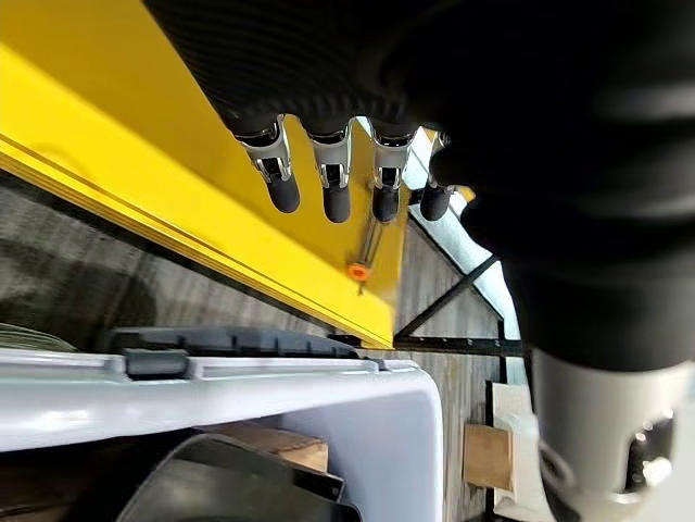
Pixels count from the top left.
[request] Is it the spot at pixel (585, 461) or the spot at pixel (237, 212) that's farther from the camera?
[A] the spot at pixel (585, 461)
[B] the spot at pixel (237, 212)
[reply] [B] the spot at pixel (237, 212)
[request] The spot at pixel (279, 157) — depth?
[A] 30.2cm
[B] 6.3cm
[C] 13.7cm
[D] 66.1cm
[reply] [C] 13.7cm
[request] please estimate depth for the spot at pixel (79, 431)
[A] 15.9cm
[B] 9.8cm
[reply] [B] 9.8cm
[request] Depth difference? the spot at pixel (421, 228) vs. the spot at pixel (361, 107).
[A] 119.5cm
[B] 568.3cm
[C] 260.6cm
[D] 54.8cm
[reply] [A] 119.5cm
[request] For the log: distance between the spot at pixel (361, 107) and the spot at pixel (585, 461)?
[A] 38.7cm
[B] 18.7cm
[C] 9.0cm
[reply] [C] 9.0cm
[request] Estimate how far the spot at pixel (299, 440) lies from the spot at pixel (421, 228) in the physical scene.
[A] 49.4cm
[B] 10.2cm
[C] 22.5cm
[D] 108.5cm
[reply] [D] 108.5cm
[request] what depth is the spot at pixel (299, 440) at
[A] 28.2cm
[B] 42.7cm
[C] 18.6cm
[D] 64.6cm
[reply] [A] 28.2cm
